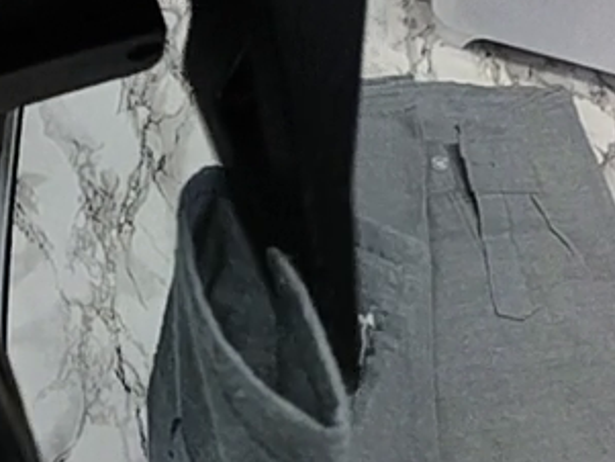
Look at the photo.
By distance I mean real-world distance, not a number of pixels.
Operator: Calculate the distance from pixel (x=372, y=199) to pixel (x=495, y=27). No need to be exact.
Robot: 20 cm
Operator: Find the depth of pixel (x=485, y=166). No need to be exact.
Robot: 50 cm
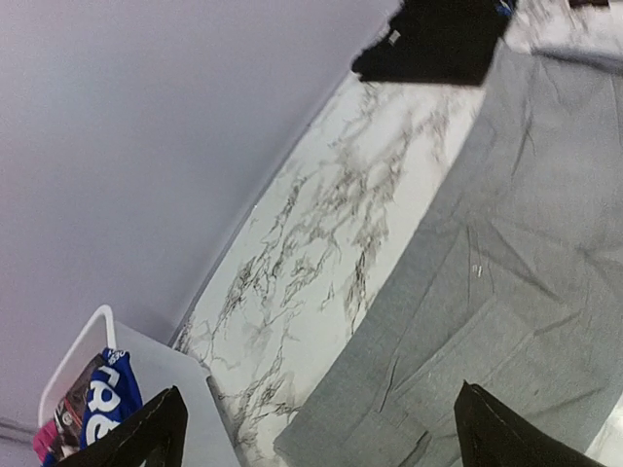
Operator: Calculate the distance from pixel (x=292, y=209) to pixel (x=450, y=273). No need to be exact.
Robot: 25 cm
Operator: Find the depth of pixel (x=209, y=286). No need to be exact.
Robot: 49 cm
